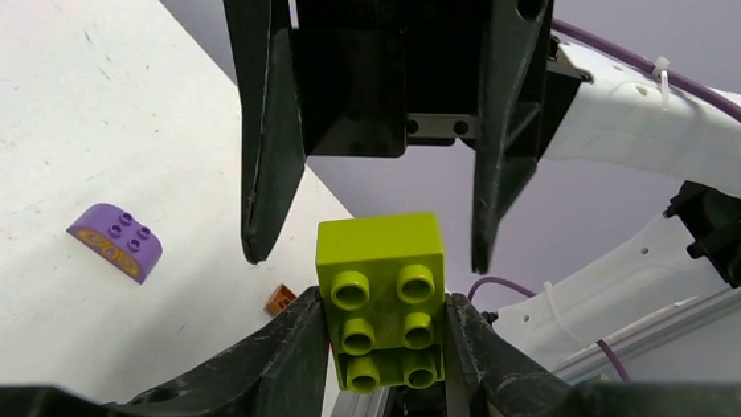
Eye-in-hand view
If the photo were cut along a vertical line running between the green lego at (379, 265) and the purple brick at (105, 228), which piece would hold the green lego at (379, 265), the left or right one?
right
Moving a pointer leftward across the image, is the green lego at (379, 265) reached after the purple brick at (105, 228)?
no
